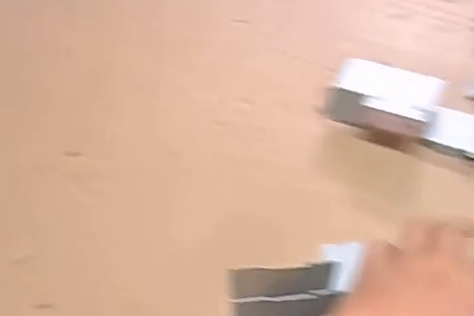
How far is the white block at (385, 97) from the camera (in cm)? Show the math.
Opposite edges: (331, 84), (433, 110)
Real span ≈ 12.1 cm
Apparent span = √((433 − 331)² + (110 − 84)²) = 105 px
Focal length ≈ 550 px
Depth = focal length × real span / apparent span = 550 × 12.1 / 105 = 63.4 cm
